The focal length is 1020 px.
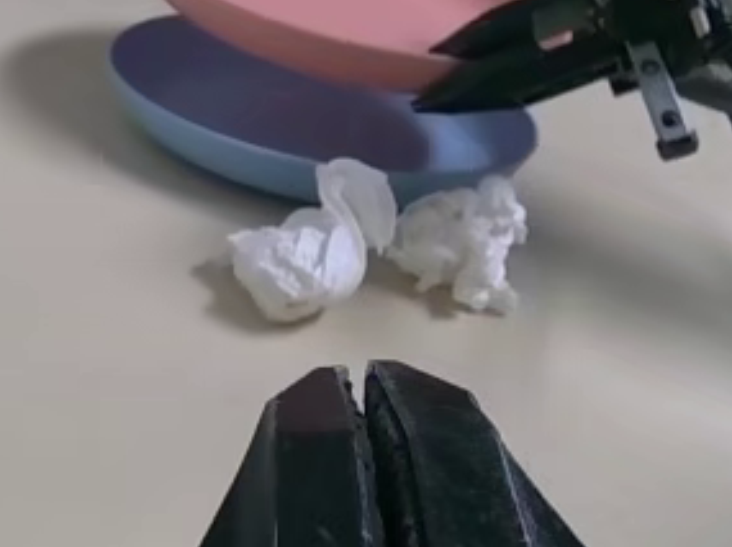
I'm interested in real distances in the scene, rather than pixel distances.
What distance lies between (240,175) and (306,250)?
0.067 m

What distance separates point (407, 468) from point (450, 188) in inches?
12.17

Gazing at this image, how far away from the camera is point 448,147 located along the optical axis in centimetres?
45.2

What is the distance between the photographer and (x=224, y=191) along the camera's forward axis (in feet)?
1.281

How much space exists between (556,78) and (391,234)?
0.082m

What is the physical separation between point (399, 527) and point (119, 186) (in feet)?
1.055

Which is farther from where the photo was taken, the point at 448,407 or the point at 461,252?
the point at 461,252

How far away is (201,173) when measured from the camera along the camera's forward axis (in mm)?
399

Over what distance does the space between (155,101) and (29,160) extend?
67 millimetres

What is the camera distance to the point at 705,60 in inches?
13.71

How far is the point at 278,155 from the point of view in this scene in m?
0.374

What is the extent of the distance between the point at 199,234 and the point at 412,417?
0.934 feet

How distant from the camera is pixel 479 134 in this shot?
18.47 inches

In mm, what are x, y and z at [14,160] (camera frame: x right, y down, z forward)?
(-132, -43, 371)

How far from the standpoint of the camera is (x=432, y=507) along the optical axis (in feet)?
0.230

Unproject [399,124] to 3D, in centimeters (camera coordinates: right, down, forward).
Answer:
(1.4, -6.7, 46.7)

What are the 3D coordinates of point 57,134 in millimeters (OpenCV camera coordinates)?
(-124, -56, 400)

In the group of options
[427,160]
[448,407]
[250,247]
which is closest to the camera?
[448,407]

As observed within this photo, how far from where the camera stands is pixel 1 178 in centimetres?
35.7

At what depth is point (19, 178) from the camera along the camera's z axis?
1.183ft

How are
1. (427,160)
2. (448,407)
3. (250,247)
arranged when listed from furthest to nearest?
1. (427,160)
2. (250,247)
3. (448,407)

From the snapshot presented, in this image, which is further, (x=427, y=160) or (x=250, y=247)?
(x=427, y=160)
